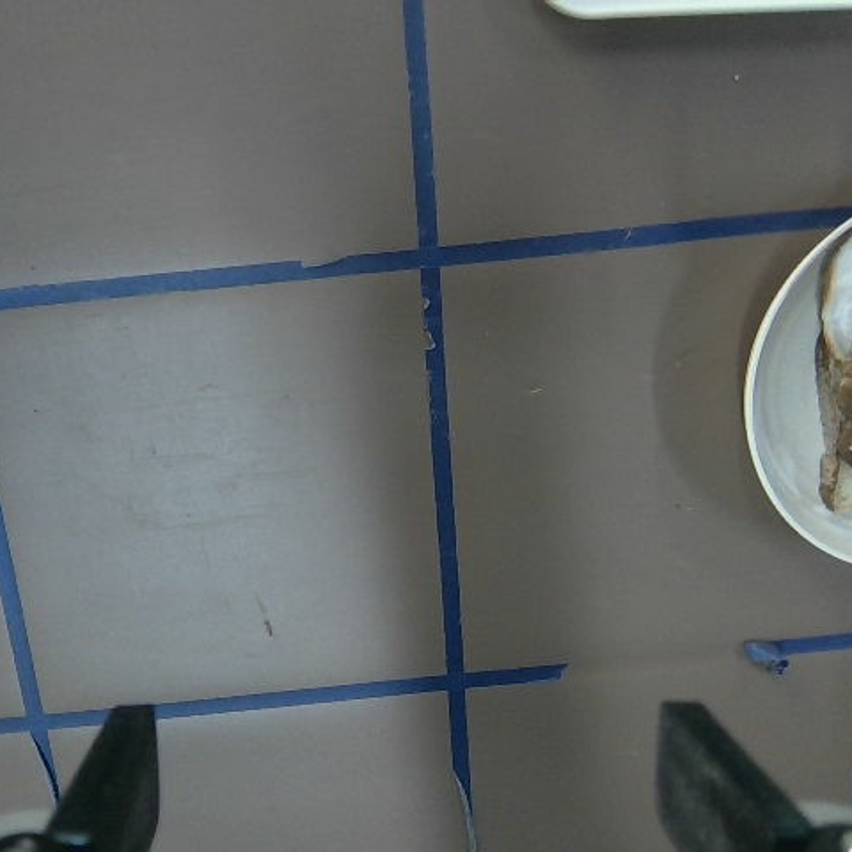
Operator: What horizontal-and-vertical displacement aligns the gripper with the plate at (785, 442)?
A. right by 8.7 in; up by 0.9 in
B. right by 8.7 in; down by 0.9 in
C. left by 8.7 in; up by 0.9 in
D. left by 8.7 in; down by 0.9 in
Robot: A.
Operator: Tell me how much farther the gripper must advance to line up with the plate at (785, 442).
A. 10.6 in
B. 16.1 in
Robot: A.
